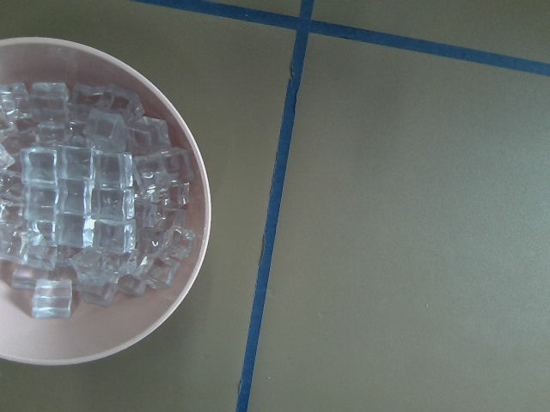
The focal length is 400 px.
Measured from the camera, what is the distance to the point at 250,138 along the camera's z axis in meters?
0.336

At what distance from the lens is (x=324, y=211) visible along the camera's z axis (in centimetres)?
34.6

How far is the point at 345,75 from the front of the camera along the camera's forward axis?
334 millimetres

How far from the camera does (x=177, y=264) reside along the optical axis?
11.42 inches

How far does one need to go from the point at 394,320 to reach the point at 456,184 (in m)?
0.133

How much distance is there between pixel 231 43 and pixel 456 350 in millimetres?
338

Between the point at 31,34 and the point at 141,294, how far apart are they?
0.227 meters

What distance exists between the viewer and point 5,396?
13.73 inches

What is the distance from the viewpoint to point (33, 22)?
31.7cm

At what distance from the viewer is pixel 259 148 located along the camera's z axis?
337 mm

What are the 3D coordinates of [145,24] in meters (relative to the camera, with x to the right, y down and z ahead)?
(-0.106, -0.146, 0.322)

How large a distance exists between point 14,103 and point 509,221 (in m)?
0.408

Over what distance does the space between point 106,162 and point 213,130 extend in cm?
9.2

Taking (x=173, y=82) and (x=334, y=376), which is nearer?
(x=173, y=82)

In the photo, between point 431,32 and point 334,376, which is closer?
point 431,32

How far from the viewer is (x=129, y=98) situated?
0.280 meters

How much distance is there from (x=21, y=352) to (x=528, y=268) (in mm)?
409

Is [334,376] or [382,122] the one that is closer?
[382,122]

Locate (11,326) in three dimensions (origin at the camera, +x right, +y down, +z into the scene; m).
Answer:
(-0.182, 0.084, 0.273)

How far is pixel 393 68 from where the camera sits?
1.098 feet

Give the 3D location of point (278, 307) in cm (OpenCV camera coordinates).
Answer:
(0.2, 9.2, 35.3)
